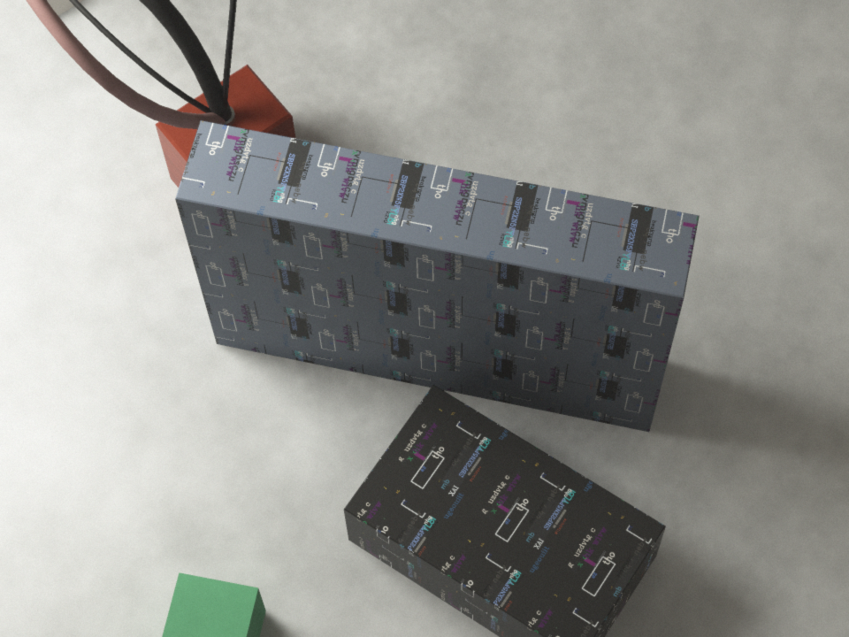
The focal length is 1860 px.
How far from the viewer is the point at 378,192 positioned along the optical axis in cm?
107.2

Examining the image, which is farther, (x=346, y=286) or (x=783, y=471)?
(x=783, y=471)

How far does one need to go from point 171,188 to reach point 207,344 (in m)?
0.12

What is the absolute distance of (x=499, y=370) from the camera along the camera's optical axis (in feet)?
3.91

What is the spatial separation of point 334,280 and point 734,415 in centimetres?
29.4

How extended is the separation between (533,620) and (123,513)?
0.932ft

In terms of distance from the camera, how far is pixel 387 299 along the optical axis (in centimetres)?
113.3

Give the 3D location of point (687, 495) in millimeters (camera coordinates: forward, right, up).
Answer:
(1210, 171, -115)

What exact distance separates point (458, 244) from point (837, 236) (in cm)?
35.3

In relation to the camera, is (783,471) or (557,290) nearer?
(557,290)

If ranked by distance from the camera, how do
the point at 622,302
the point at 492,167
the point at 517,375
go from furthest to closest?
the point at 492,167 → the point at 517,375 → the point at 622,302

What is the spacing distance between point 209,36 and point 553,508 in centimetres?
45.8

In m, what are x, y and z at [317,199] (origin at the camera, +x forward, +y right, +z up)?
(1.071, -0.062, 0.068)

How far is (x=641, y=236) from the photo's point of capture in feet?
3.47

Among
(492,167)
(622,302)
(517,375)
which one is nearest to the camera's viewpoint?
(622,302)

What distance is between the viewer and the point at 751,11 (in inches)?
53.81

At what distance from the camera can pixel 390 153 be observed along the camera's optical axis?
1321mm

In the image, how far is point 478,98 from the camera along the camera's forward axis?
1339 mm

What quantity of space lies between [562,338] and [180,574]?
275 millimetres

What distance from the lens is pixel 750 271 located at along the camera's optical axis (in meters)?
1.28

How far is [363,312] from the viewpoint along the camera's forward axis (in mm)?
1158

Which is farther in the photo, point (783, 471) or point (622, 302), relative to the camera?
point (783, 471)

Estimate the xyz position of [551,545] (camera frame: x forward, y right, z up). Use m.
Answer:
(1.133, 0.077, -0.138)
